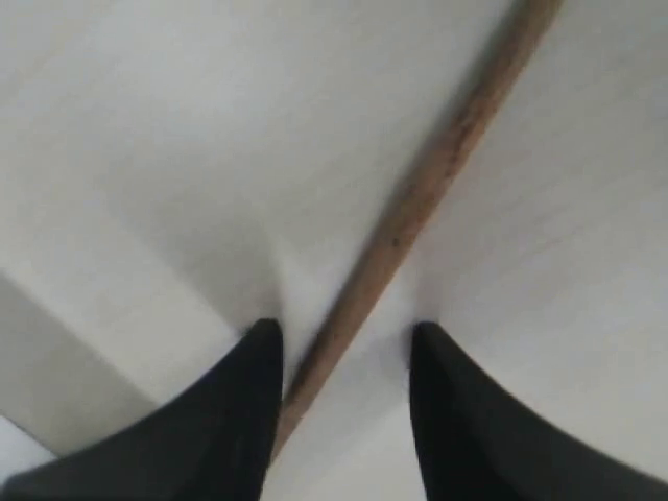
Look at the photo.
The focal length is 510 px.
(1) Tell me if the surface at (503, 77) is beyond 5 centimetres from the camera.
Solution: Yes.
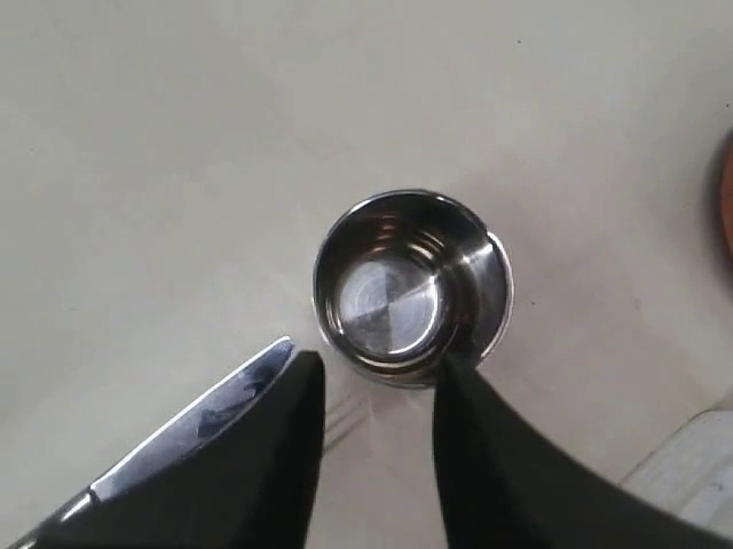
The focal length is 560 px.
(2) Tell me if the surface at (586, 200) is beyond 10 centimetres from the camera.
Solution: Yes.
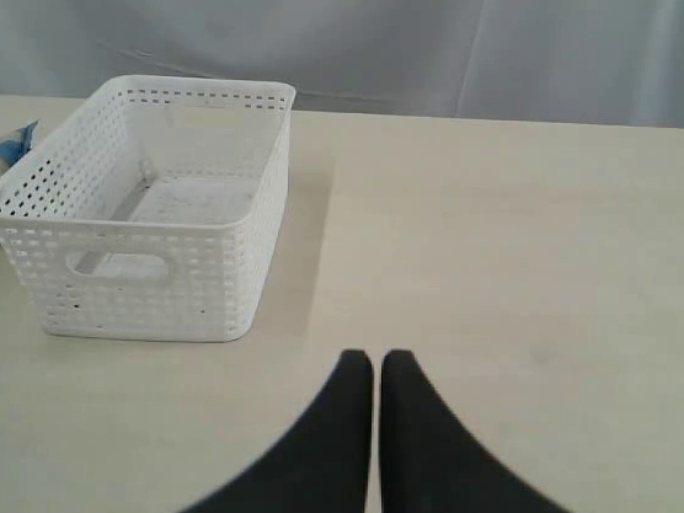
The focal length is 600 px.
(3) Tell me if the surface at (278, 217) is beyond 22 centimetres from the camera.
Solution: Yes.
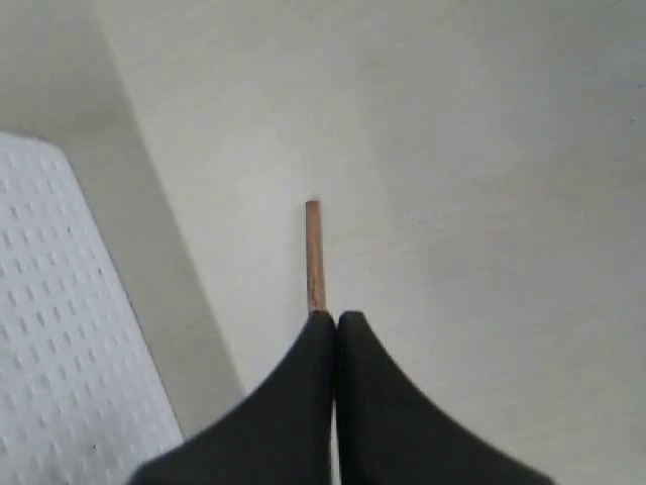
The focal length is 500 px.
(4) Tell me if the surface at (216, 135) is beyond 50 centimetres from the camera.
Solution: No.
